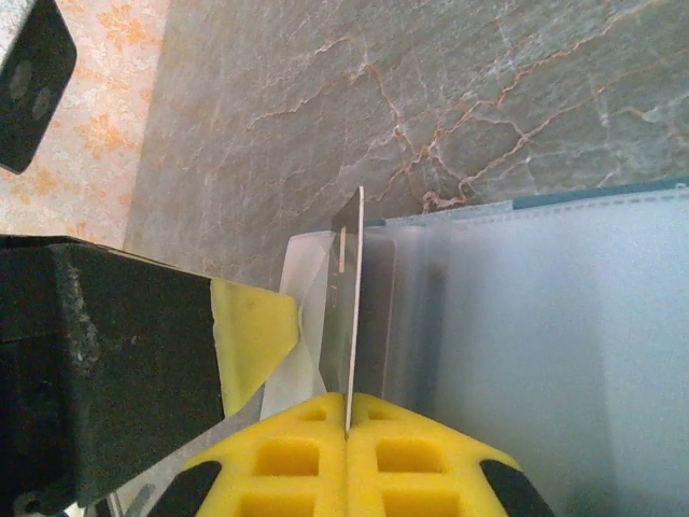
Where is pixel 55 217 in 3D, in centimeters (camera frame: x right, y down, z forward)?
(-35.9, -4.6, 51.0)

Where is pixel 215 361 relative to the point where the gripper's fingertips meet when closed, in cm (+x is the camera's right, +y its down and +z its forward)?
(-3.3, -0.9, 1.0)

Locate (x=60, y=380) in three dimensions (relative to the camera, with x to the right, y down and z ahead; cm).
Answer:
(-6.3, 2.8, 9.1)

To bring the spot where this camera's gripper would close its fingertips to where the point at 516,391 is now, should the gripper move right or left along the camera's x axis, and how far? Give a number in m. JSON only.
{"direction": "right", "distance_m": 0.035}

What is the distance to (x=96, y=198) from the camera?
0.534 metres

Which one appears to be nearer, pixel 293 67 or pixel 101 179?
pixel 293 67

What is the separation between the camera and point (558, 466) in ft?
0.260

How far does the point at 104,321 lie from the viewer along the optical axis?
0.091 m

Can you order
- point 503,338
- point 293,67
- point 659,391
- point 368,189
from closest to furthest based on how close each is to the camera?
point 659,391, point 503,338, point 368,189, point 293,67

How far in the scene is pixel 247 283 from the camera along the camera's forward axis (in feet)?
0.652

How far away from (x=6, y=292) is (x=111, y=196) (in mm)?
520

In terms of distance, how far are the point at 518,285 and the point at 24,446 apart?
113 mm

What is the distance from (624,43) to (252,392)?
116 mm

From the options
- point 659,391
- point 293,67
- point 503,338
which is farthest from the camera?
point 293,67

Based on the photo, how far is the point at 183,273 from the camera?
10.2 centimetres

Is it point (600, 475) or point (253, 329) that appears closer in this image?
point (600, 475)

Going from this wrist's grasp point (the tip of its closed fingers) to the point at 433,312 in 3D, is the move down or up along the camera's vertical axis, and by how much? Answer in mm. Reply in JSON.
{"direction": "up", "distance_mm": 20}

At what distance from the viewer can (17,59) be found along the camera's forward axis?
10.1 cm

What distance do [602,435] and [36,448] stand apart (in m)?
0.116

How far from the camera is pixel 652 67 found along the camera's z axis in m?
0.077

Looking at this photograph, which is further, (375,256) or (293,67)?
(293,67)

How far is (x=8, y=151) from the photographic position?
0.375ft

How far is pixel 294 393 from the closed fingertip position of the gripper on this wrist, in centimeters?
5.7

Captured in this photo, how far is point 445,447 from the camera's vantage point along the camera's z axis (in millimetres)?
68

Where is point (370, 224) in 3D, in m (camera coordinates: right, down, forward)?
(0.007, -0.010, 0.134)

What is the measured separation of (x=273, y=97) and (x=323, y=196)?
0.260 ft

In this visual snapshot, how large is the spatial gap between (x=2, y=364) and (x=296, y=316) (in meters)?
0.076
